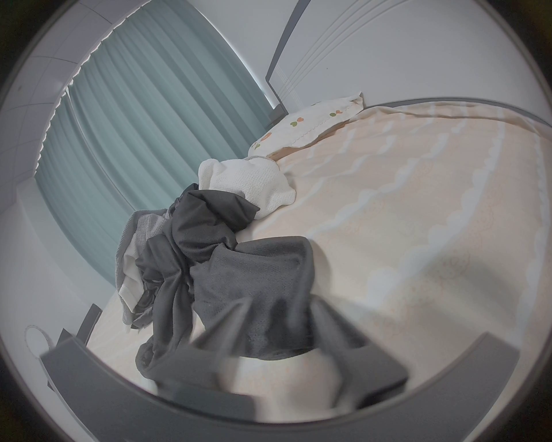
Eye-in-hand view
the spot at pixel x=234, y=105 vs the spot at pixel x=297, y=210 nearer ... spot at pixel x=297, y=210
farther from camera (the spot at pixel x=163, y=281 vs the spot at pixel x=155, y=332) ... spot at pixel x=163, y=281
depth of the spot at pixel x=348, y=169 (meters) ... 0.20
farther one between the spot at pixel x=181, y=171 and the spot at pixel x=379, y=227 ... spot at pixel x=181, y=171
